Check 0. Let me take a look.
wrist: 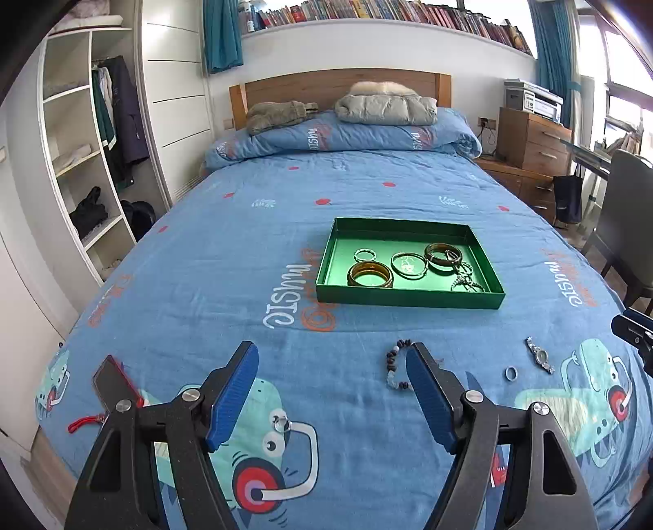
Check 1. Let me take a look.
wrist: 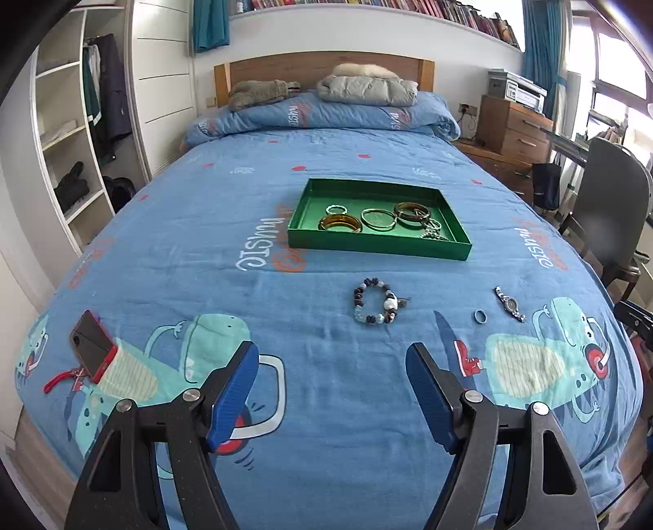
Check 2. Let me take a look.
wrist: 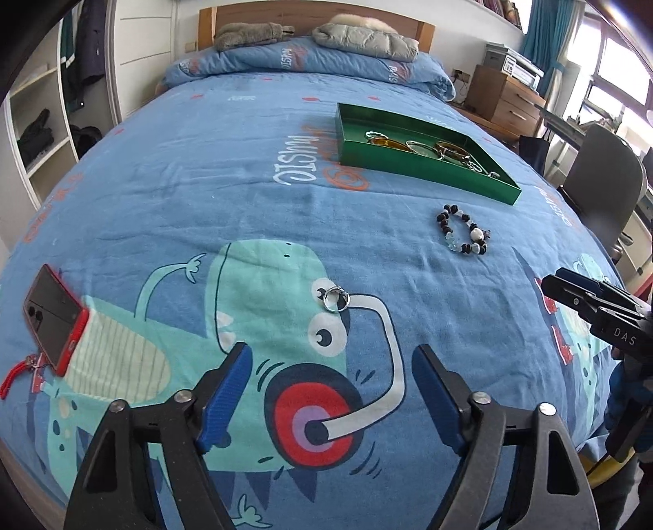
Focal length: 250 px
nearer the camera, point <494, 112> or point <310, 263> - point <310, 263>
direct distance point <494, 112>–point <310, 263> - 190.2 centimetres
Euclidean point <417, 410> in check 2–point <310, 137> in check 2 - 37.5 centimetres
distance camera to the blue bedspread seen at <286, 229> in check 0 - 57.3 centimetres
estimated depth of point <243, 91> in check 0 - 134.3 centimetres
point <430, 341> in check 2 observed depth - 17.7 centimetres
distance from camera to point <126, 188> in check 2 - 23.9 centimetres
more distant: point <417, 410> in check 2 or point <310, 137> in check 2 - point <310, 137> in check 2
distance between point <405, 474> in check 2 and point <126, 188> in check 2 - 42.6 centimetres
